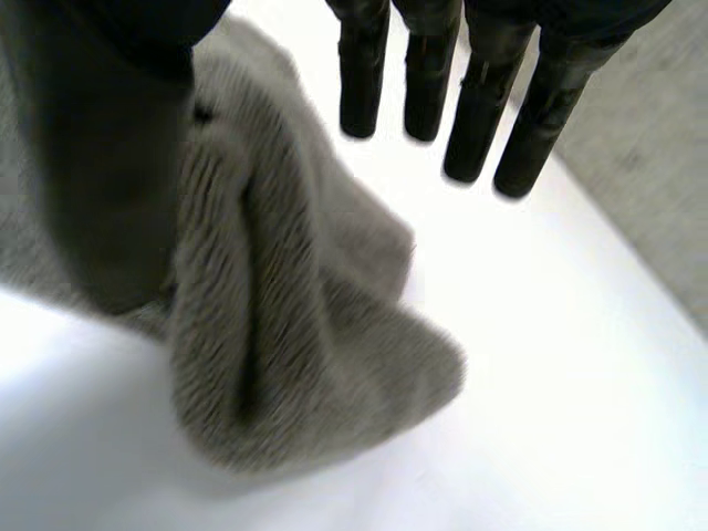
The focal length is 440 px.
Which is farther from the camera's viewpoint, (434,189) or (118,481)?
(434,189)

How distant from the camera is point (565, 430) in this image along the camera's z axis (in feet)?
1.154

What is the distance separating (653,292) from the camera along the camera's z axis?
0.580 meters

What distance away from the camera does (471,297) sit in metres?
0.388

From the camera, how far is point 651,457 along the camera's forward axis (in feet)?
1.230

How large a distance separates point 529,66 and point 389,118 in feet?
1.083

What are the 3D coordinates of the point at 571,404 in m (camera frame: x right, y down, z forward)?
(0.191, 0.123, 0.373)

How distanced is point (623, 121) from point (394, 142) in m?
0.368

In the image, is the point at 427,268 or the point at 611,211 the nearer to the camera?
the point at 427,268

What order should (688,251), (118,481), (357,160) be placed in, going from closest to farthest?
(118,481), (357,160), (688,251)

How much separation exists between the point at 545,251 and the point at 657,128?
10.12 inches

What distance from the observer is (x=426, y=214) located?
1.352ft

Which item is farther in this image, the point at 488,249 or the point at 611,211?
the point at 611,211

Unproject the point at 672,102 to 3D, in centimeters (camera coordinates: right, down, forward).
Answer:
(41.1, -20.4, 55.1)

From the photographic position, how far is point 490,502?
282 mm

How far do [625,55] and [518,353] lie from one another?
45.6 cm

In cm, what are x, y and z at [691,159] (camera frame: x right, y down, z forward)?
(43.9, -13.1, 55.4)

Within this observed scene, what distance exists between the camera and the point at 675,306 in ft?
1.946

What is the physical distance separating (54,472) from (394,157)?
0.354 metres

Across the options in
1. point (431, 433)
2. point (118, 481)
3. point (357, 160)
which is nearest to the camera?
point (118, 481)

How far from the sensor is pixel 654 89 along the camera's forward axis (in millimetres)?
560

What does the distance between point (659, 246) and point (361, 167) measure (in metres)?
0.472

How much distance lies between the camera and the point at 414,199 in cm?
41.3
